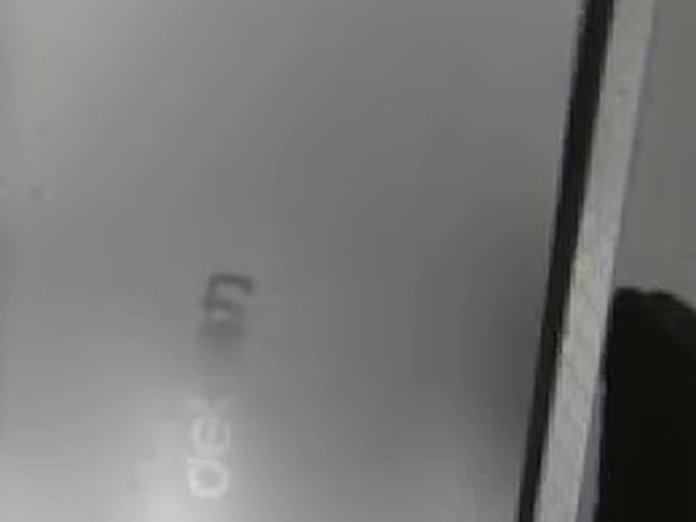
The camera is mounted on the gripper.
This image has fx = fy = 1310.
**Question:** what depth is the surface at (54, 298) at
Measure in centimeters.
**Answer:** Approx. 13.4 cm.

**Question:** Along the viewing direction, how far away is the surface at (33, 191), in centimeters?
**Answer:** Approx. 13.1 cm.

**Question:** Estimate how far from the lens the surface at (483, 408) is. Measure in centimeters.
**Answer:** Approx. 14.3 cm.

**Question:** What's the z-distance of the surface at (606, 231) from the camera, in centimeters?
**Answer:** Approx. 17.5 cm.

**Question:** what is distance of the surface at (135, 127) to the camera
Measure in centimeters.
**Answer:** Approx. 13.0 cm.

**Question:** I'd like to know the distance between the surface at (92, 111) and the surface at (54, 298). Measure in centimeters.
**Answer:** Approx. 2.0 cm.

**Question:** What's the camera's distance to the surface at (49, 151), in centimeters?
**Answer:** Approx. 13.0 cm.

